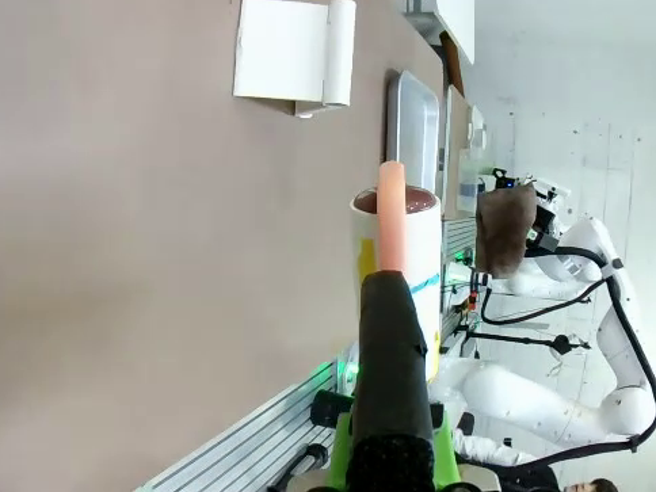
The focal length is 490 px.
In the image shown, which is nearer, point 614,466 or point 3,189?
point 3,189

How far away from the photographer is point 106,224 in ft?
1.086

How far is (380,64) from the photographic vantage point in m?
0.802

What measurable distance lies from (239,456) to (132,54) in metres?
0.658

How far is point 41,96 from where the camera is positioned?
0.879ft

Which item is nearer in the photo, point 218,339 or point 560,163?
point 218,339

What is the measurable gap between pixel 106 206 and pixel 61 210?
40 mm

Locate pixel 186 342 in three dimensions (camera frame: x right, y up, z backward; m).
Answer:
(-0.127, -0.084, -0.420)

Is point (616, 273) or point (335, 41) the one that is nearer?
point (335, 41)

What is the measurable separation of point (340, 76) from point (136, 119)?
0.660 feet

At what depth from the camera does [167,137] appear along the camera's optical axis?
0.379 meters

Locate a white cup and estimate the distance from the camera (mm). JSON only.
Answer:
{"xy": [419, 255], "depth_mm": 224}

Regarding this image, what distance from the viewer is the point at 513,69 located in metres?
3.590

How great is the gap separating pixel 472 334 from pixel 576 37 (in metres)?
2.563

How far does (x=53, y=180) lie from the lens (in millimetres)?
286

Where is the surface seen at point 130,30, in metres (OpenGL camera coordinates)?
(-0.149, 0.164, -0.327)

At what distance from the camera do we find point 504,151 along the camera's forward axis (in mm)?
3682

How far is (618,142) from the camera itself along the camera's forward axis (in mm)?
3263
